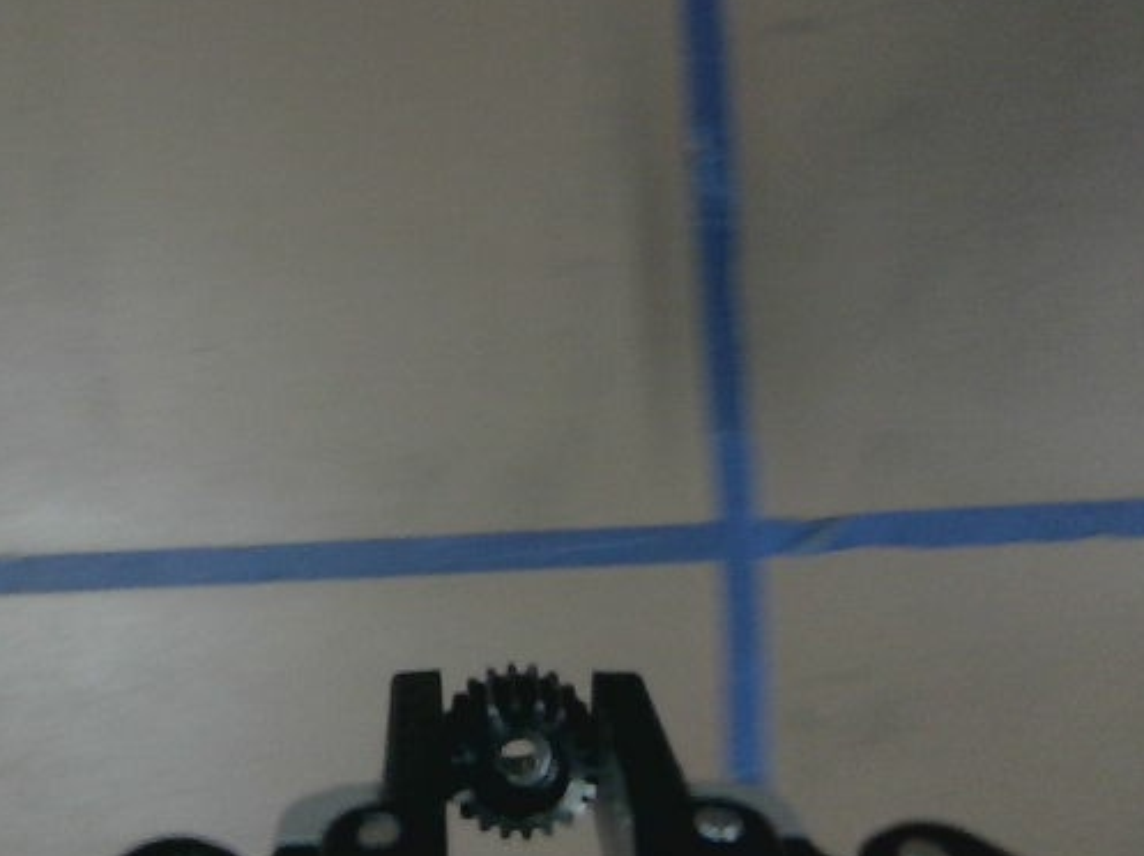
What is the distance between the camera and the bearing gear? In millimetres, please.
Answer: 141
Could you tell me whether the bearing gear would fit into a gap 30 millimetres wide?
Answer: yes
